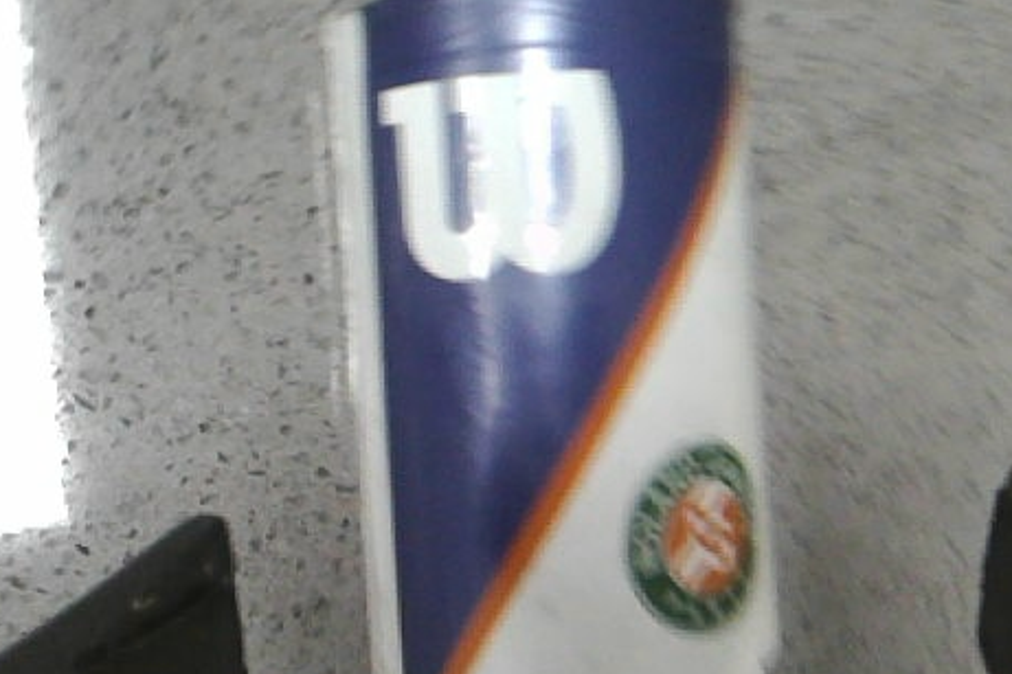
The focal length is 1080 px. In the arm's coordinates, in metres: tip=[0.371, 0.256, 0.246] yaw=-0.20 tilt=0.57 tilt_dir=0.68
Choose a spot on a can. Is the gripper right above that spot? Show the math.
Can: pixel (538, 137)
Going straight down, the gripper lands at: (502, 528)
Error right in the picture ~ 0.005 m
Error up in the picture ~ 0.057 m
Picture right, in the arm's axes = (cos(yaw), sin(yaw)) = (cos(-0.20), sin(-0.20)) = (0.980, -0.199)
Picture up, in the arm's axes = (-sin(yaw), cos(yaw)) = (0.199, 0.980)
Move = error right * picture right + error up * picture up = 0.005 * (0.980, -0.199) + 0.057 * (0.199, 0.980) = (0.016, 0.055) m
New position = tip + move = (0.371, 0.256) + (0.016, 0.055) = (0.387, 0.311) m
Distance to move = sqrt(0.016**2 + 0.055**2) = 0.057 m
Lined up (within 0.02 m)? 0.057 >= 0.02, so no
